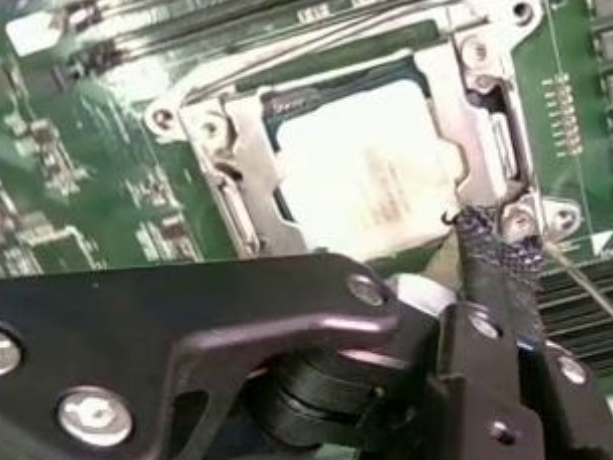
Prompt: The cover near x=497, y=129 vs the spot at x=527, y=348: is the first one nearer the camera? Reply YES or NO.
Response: NO.

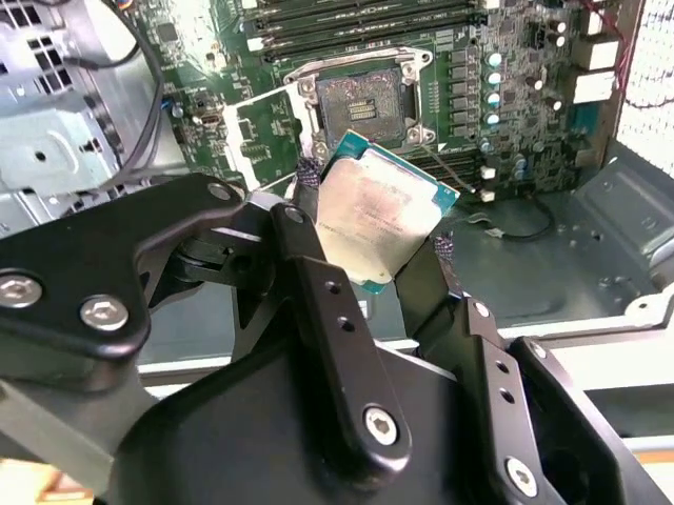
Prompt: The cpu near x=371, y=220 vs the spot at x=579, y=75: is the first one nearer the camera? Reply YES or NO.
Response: YES.

